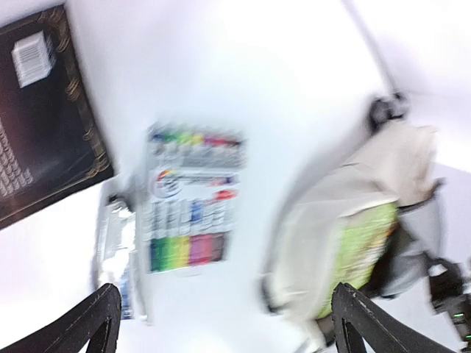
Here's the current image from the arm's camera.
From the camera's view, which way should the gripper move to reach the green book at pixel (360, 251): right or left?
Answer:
right
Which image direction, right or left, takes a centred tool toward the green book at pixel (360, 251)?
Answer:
right
